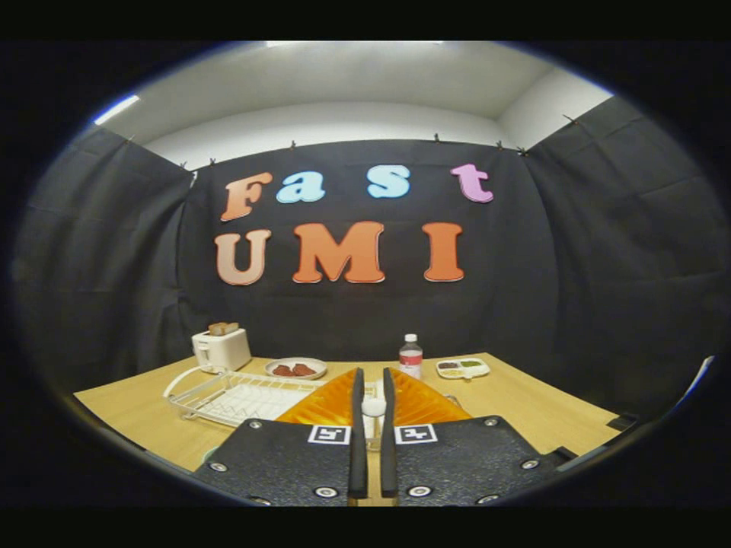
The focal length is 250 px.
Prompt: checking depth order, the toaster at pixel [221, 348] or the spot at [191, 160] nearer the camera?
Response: the toaster at pixel [221, 348]

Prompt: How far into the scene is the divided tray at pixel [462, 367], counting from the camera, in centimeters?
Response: 66.9 cm

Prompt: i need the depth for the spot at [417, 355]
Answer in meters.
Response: 0.601 m

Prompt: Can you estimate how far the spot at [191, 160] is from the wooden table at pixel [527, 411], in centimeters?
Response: 222.7 cm

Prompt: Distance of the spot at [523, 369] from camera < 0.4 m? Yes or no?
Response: no

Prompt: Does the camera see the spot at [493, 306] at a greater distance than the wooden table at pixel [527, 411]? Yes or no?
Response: yes

